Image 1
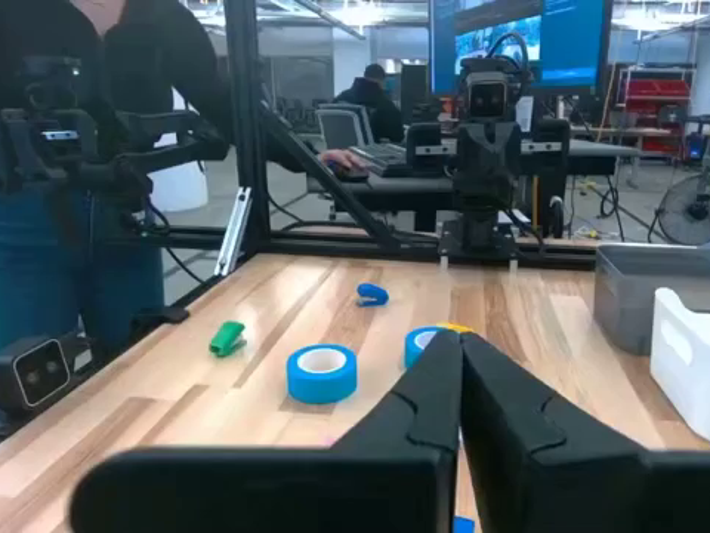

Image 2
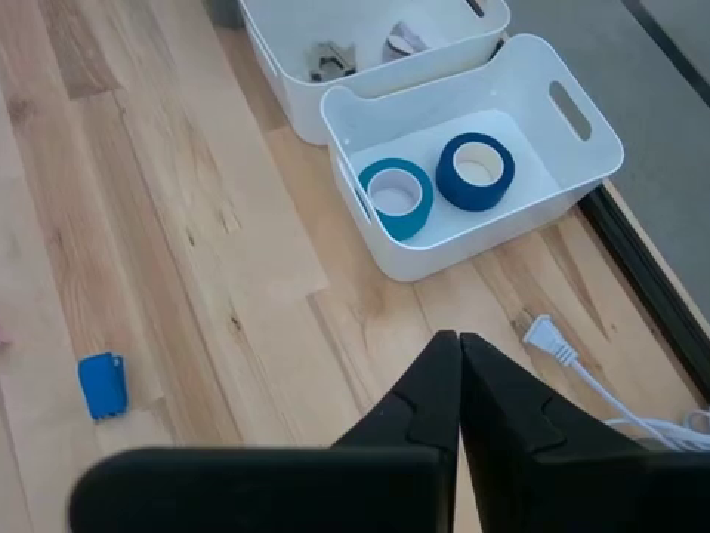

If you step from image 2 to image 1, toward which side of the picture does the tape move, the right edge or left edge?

left edge

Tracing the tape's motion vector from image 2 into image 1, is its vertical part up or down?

down

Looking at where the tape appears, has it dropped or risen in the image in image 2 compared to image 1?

risen

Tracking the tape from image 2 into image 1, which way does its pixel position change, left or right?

left

